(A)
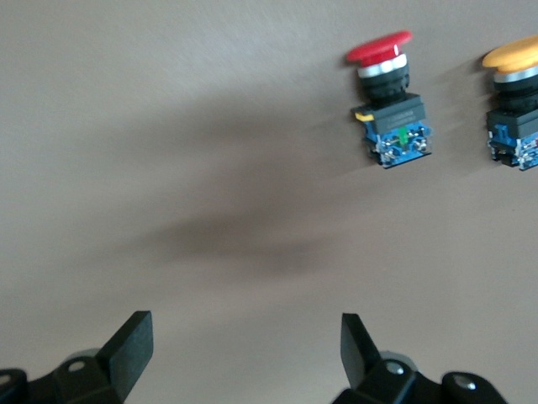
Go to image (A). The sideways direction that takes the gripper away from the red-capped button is left.
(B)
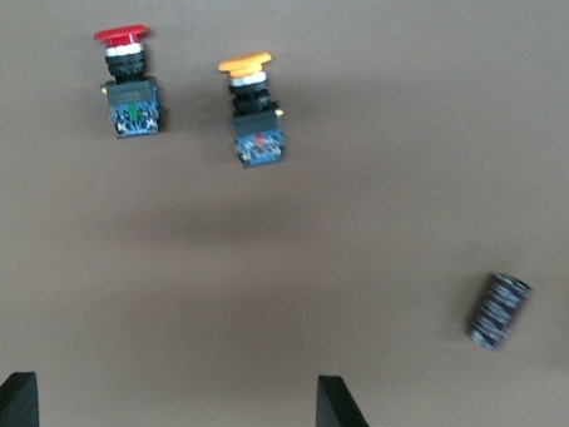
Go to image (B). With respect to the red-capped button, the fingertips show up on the right side of the frame.
